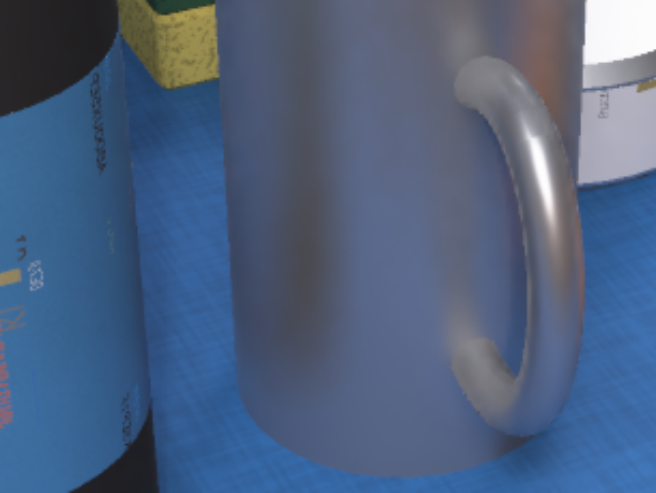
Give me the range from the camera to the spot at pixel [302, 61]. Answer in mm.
383
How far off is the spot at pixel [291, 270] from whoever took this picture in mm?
411
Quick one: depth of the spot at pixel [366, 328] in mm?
411
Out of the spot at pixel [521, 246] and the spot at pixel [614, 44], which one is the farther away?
spot at pixel [614, 44]
